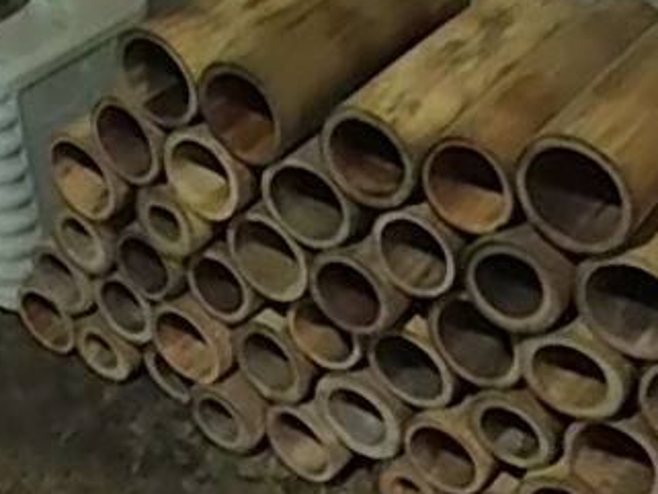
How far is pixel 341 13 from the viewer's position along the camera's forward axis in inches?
24.28

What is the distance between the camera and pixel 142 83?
25.23 inches

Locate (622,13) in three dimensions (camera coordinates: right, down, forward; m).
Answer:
(0.153, -0.122, 0.623)

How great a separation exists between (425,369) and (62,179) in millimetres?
250

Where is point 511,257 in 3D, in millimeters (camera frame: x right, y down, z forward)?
(84, 5, 550)

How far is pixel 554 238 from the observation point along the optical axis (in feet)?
1.750

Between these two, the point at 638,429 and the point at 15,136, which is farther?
the point at 15,136

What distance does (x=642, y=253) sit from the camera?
20.29 inches

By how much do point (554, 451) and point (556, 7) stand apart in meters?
0.239

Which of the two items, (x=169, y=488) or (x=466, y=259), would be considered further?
(x=169, y=488)

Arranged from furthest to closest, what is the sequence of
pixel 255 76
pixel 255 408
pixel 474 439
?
pixel 255 408
pixel 474 439
pixel 255 76

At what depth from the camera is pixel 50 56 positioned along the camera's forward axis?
0.791m

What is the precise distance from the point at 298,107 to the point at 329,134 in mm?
26

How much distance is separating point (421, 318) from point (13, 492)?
0.954ft

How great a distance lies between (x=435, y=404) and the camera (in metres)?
0.647

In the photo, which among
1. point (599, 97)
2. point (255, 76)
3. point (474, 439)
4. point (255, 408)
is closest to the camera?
point (599, 97)

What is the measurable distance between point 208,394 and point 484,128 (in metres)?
0.292

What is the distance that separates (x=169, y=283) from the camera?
715mm

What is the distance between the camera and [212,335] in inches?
28.40

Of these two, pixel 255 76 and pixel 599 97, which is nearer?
pixel 599 97

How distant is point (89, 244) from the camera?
746 mm

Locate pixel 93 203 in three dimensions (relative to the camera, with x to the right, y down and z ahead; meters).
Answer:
(-0.144, -0.026, 0.723)

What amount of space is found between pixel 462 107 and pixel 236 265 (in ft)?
0.581
